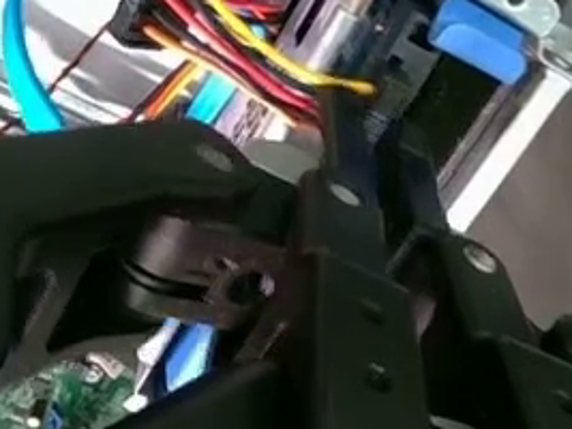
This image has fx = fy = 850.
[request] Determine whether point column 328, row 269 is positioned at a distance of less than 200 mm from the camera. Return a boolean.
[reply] True
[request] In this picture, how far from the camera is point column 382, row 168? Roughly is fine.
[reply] 15 cm
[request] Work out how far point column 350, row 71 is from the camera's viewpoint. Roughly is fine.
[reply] 16 cm
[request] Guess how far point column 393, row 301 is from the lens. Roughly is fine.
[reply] 10 cm
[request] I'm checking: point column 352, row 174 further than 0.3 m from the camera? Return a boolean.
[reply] False
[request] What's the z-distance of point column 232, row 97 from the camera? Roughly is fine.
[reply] 22 cm
